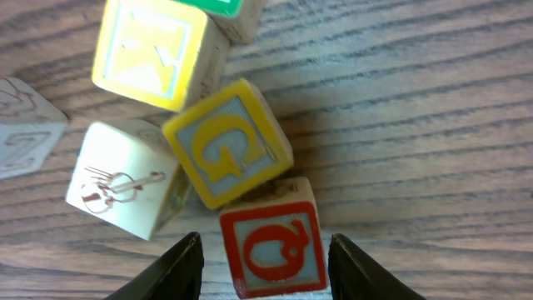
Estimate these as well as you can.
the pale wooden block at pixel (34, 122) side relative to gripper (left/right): Left.
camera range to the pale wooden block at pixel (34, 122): 0.10 metres.
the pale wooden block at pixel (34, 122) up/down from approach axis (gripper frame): Up: 0.04 metres.
